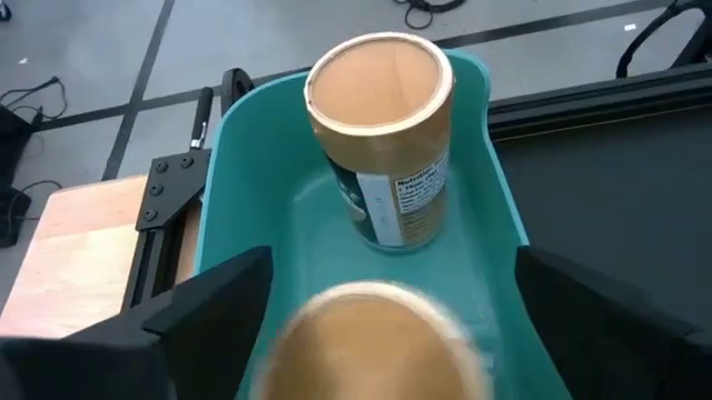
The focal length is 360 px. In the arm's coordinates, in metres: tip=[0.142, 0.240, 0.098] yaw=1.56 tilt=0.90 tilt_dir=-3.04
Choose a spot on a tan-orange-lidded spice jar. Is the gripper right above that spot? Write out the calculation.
Tan-orange-lidded spice jar: pixel (379, 81)
Where the gripper would land: (404, 337)
Error right in the image ≈ -0.001 m
Error up in the image ≈ 0.075 m
Image right, in the arm's axes = (cos(yaw), sin(yaw)) = (cos(1.56), sin(1.56)) = (0.011, 1.000)
Image up, in the arm's axes = (-sin(yaw), cos(yaw)) = (-1.000, 0.011)
Move = error right × image right + error up × image up = -0.001 × (0.011, 1.000) + 0.075 × (-1.000, 0.011) = (-0.075, 0.000) m
Goal = tip + move = (0.142, 0.240) + (-0.075, 0.000) = (0.067, 0.240) m
Distance to move = √((-0.075)² + 0.000²) = 0.075 m
Lined up (within 0.02 m)? 0.075 ≥ 0.02, so no
